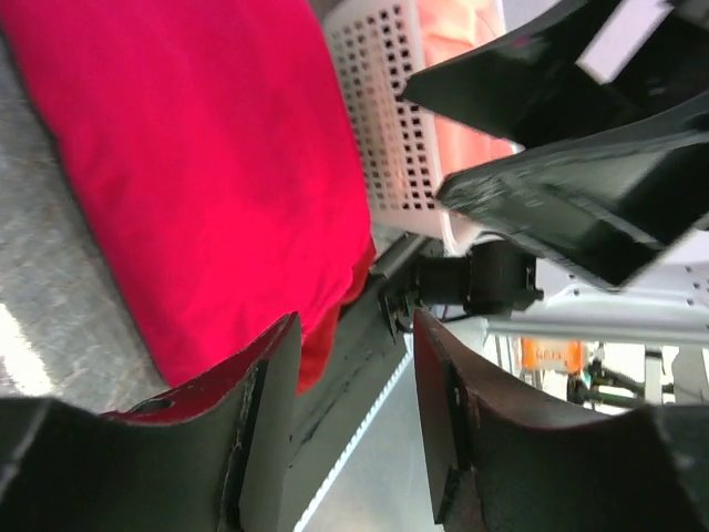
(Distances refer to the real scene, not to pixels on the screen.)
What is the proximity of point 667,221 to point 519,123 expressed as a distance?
10.5 cm

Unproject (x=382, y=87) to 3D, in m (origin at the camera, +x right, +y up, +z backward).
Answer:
(0.019, 0.153, -0.367)

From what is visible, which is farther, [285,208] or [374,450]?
[374,450]

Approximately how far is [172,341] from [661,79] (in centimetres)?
26.9

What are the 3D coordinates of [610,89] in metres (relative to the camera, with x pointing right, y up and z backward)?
(0.120, 0.085, -0.205)

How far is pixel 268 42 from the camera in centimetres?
28.6

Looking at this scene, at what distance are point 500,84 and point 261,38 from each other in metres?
0.159

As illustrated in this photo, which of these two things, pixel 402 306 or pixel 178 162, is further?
pixel 402 306

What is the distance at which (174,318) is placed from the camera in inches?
9.07

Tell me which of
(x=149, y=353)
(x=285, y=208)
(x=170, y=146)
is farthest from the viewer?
(x=285, y=208)

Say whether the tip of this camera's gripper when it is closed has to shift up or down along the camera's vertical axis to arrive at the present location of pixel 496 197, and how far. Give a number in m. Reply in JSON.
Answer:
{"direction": "up", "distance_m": 0.043}

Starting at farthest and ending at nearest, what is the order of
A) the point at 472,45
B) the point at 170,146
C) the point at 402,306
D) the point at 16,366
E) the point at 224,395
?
the point at 402,306 → the point at 472,45 → the point at 170,146 → the point at 16,366 → the point at 224,395

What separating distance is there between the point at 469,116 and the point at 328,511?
35.7cm

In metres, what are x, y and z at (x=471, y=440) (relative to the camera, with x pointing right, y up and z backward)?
(0.019, -0.030, -0.074)

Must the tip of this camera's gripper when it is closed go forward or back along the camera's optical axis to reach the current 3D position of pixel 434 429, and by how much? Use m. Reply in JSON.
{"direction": "back", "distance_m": 0.041}

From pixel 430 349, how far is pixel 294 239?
0.677 ft

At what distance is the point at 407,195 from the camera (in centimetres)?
39.6

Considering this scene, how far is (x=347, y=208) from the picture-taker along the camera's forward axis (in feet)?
1.182

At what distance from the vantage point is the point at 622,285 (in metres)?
0.168

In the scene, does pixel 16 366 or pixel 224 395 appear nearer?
pixel 224 395

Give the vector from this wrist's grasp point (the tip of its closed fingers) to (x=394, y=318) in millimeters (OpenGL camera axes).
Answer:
(41, -40, -355)

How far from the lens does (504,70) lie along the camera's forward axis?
0.216m

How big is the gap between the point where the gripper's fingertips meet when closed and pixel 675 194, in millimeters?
122

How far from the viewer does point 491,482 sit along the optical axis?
2.47 inches

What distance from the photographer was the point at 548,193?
153 millimetres

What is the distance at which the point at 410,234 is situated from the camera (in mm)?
553

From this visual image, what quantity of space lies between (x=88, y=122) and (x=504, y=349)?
3.279ft
